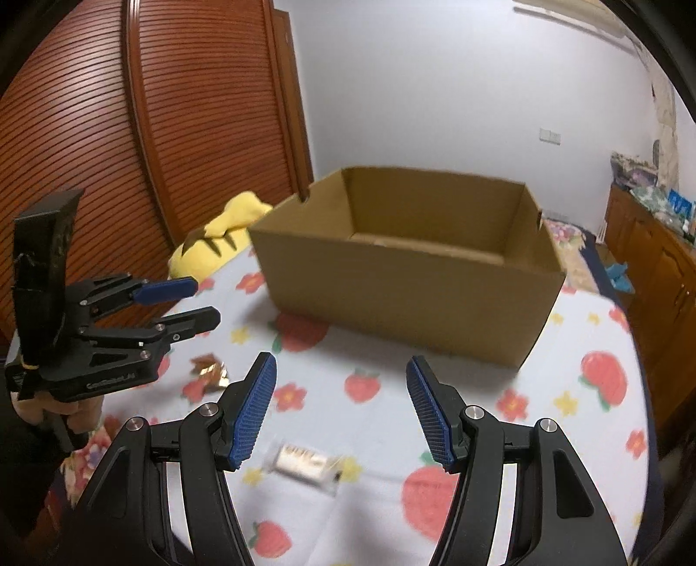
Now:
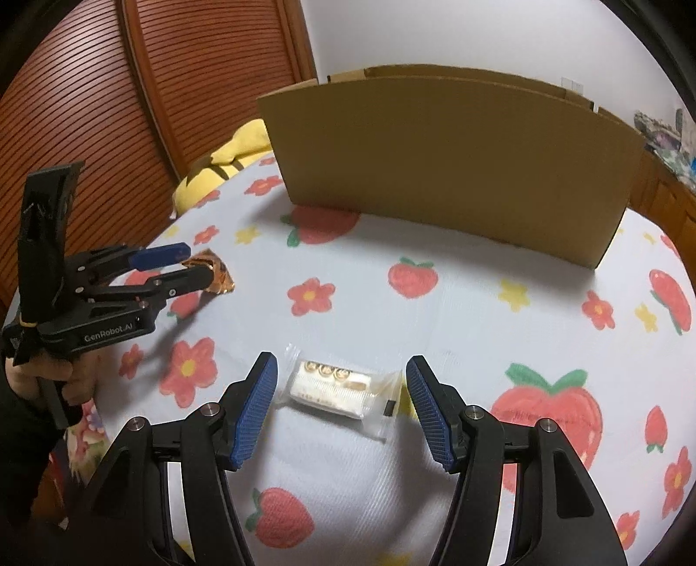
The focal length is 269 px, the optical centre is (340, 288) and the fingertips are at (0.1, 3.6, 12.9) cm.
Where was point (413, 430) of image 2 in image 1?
[353, 491]
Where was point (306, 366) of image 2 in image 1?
[286, 448]
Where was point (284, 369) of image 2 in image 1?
[272, 449]
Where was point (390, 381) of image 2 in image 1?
[338, 460]
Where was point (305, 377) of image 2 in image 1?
[285, 455]
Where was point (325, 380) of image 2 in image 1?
[298, 458]
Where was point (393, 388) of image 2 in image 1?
[340, 464]
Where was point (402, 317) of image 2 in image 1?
[351, 417]
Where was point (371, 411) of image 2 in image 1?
[326, 478]
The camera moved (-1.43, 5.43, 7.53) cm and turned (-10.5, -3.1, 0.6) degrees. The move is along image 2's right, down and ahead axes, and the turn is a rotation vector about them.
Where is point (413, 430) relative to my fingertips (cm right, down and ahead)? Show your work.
Same point in image 1: (353, 491)
Lens distortion: too large to triangulate
Depth ≈ 11.4 cm
Right of the camera ≈ 3.5 cm
Down from the camera ≈ 6.9 cm
Offset = (right, down, depth) - fingertips = (3.5, 6.9, 11.4) - (0.1, 3.6, 12.9) = (3.4, 3.3, -1.5) cm
Between the fingers? no
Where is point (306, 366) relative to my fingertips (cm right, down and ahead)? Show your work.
Same point in image 1: (286, 448)
Lens distortion: too large to triangulate
Depth ≈ 13.3 cm
Right of the camera ≈ -1.8 cm
Down from the camera ≈ 4.0 cm
Offset = (right, down, depth) - fingertips = (-1.8, 4.0, 13.3) - (0.1, 3.6, 12.9) = (-1.9, 0.4, 0.4) cm
Between the fingers? yes
